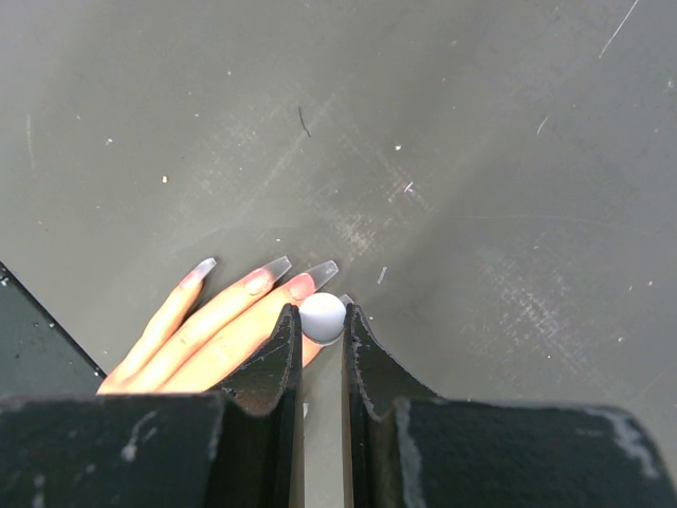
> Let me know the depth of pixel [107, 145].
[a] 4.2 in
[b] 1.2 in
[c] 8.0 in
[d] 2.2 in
[c]
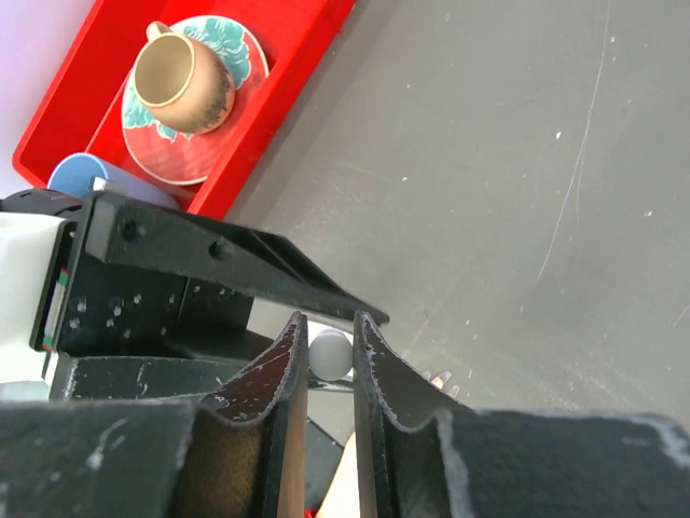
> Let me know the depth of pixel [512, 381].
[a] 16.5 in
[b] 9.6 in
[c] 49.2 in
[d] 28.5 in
[a]
